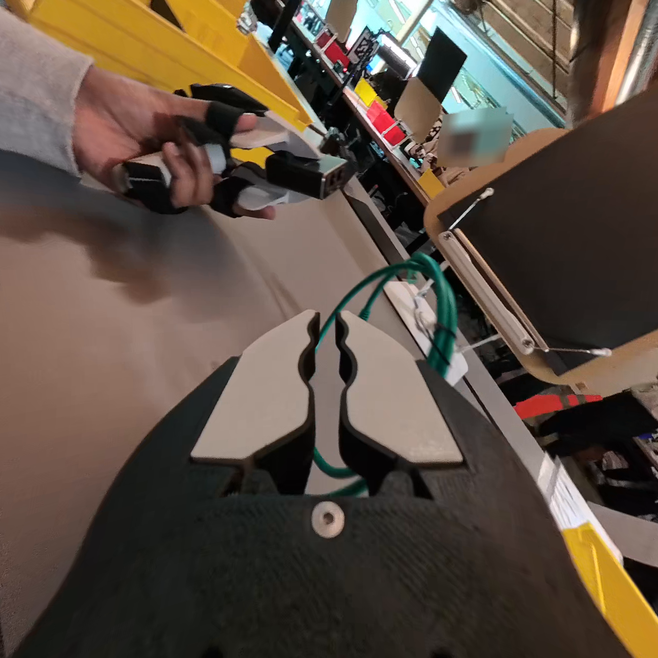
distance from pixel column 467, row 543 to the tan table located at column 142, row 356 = 207 millimeters
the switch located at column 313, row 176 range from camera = 230 millimeters
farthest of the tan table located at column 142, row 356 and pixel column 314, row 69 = pixel column 314, row 69
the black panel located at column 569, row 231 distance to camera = 385 millimeters
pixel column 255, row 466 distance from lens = 64 millimeters
